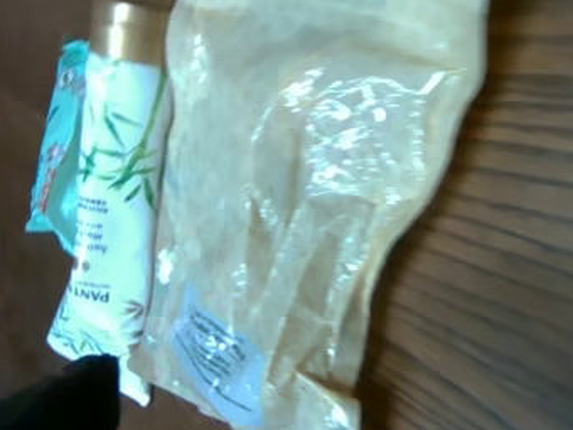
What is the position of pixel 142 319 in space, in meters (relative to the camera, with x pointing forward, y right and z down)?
(0.304, -0.073, 0.054)

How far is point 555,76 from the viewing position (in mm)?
153

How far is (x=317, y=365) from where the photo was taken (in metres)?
0.197

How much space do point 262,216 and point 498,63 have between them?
10.2 centimetres

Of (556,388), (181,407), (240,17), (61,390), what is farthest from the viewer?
(181,407)

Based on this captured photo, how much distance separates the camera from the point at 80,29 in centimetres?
39.2

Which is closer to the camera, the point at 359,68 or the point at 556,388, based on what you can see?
the point at 556,388

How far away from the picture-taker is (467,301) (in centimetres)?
17.7

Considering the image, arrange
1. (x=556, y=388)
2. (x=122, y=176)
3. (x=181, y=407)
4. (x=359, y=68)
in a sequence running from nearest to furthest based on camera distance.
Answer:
(x=556, y=388)
(x=359, y=68)
(x=122, y=176)
(x=181, y=407)

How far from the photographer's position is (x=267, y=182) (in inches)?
8.22

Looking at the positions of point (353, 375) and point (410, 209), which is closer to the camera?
point (410, 209)

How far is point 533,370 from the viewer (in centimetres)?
16.0

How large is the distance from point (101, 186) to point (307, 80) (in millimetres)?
129

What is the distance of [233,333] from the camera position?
218 millimetres

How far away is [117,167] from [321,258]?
124 mm

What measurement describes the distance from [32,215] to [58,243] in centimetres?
6.2

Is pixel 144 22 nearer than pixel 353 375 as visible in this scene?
No

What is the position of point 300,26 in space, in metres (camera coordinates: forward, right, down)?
(0.202, 0.006, -0.070)

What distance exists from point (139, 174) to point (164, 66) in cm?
5.2

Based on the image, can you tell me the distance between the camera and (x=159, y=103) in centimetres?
26.2

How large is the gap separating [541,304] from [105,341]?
0.774 ft

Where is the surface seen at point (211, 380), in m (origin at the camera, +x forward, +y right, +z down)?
(0.226, -0.028, 0.064)

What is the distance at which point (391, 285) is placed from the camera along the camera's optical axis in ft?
0.654
